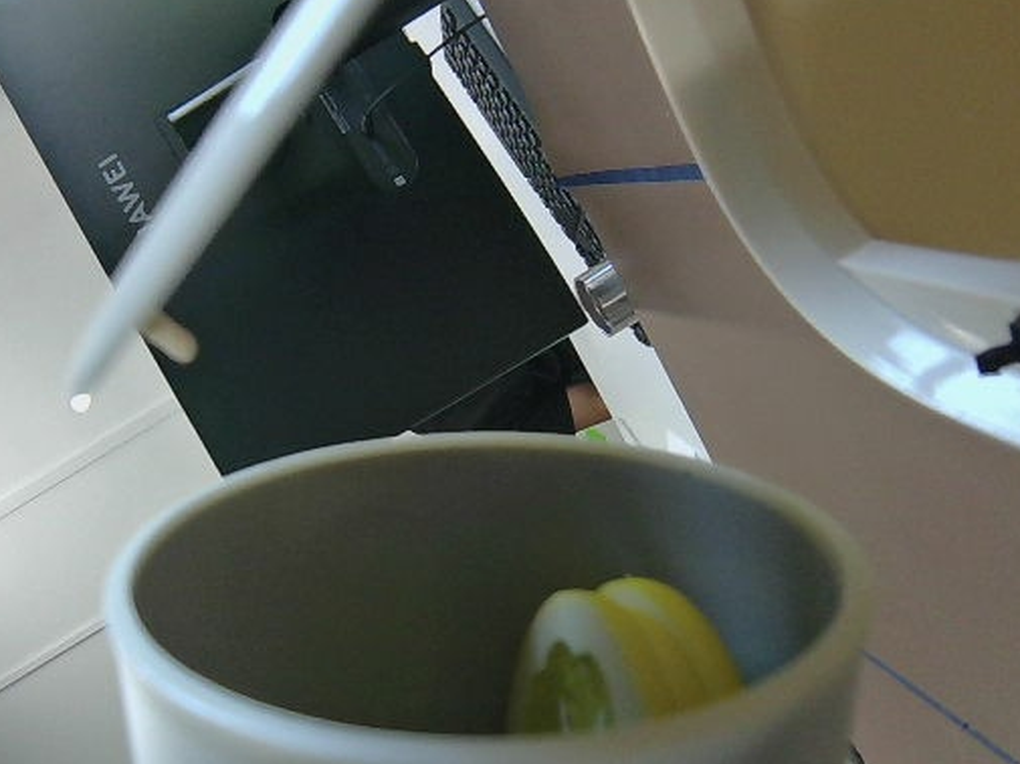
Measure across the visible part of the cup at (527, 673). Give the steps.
True size ≈ 7.8 cm
Edge pixels: (120, 673), (857, 673)
Apparent size = 857 - 120 = 737 px
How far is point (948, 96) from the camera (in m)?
0.16
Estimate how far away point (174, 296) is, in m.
0.76
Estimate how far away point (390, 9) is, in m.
0.71
